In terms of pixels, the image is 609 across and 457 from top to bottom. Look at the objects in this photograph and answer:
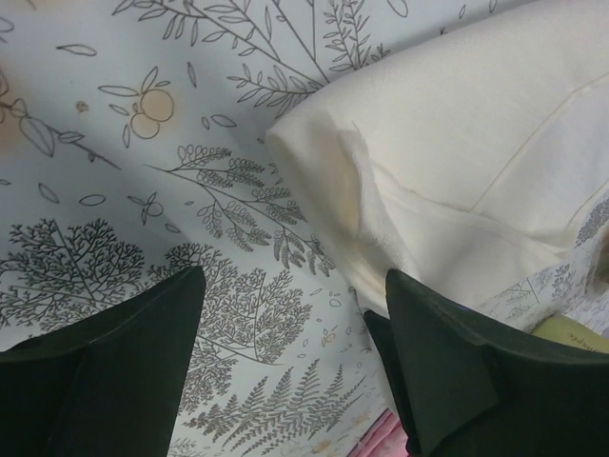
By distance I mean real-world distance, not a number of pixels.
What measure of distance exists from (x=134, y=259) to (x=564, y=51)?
0.222 m

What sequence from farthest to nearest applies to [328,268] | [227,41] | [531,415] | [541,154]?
1. [541,154]
2. [328,268]
3. [227,41]
4. [531,415]

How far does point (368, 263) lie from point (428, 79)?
0.279 ft

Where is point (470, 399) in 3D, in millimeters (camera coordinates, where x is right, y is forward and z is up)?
(36, 77, -35)

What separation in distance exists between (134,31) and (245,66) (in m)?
0.034

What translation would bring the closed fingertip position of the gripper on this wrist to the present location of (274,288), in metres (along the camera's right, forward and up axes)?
(-0.010, 0.037, -0.010)

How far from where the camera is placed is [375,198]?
0.521 ft

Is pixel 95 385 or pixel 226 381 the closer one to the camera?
pixel 95 385

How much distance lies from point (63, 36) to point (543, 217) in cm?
30.6

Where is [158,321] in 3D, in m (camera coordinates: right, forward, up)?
(-0.038, 0.103, -0.025)

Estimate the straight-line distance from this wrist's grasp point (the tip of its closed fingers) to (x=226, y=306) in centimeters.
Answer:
4.5

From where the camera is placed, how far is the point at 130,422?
0.086m

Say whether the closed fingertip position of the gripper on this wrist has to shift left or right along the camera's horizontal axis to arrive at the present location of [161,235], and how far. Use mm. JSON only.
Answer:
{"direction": "left", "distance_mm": 49}

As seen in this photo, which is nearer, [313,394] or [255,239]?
[255,239]

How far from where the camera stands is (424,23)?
143 millimetres

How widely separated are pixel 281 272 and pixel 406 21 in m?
0.118

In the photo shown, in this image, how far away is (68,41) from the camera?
0.095 m

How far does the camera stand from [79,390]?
0.066 m

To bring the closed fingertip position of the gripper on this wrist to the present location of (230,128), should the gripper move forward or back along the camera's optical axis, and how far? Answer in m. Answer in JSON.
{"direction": "back", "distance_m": 0.020}

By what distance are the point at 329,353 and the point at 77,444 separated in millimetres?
194

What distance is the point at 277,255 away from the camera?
174 millimetres

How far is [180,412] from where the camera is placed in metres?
0.205

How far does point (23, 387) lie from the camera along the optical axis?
53mm

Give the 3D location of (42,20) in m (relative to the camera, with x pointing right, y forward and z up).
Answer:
(-0.063, 0.091, 0.052)

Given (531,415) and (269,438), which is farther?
(269,438)

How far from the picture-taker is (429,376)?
0.330ft

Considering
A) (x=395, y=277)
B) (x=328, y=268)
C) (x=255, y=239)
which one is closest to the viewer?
(x=395, y=277)
